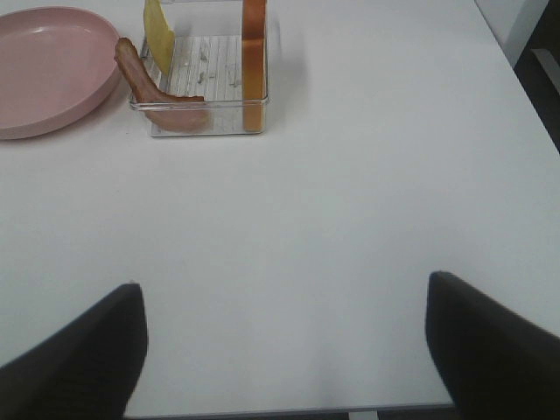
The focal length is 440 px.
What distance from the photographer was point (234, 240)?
0.384 m

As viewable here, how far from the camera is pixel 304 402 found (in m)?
0.309

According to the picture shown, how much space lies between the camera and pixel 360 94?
0.491 metres

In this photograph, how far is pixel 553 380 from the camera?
70 millimetres

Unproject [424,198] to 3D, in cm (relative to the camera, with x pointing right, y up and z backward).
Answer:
(13.5, -0.3, -41.0)

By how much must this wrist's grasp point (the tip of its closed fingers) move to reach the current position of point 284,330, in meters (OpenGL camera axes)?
(0.003, -0.073, -0.218)

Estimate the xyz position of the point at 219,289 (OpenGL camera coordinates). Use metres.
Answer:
(-0.050, -0.077, -0.358)

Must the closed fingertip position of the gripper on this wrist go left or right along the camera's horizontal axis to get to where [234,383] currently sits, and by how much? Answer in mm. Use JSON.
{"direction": "left", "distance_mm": 33}

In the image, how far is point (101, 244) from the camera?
38.3cm

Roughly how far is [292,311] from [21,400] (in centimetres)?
29.1

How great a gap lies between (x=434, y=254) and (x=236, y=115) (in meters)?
0.225

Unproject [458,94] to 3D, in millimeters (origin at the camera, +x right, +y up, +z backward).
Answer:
(199, 112, -492)

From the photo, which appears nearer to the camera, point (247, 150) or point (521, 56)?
point (247, 150)

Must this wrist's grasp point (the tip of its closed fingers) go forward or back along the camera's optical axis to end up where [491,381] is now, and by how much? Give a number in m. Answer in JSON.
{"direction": "back", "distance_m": 0.031}

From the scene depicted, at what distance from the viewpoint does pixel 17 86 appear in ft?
1.622

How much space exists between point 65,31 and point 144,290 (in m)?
0.371

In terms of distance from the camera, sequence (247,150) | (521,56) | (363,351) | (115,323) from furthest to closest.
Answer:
(521,56) → (247,150) → (363,351) → (115,323)

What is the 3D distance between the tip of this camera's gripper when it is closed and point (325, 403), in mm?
223

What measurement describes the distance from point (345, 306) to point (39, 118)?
368mm

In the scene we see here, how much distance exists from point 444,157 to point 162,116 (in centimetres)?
28.2

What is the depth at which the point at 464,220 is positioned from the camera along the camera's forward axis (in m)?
0.395

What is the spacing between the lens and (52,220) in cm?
39.7

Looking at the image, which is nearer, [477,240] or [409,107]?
[477,240]

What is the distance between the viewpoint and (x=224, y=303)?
351 mm

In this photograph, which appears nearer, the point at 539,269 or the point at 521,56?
the point at 539,269

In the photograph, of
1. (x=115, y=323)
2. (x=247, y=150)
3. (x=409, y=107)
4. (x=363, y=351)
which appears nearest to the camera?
(x=115, y=323)

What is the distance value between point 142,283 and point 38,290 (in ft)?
0.272
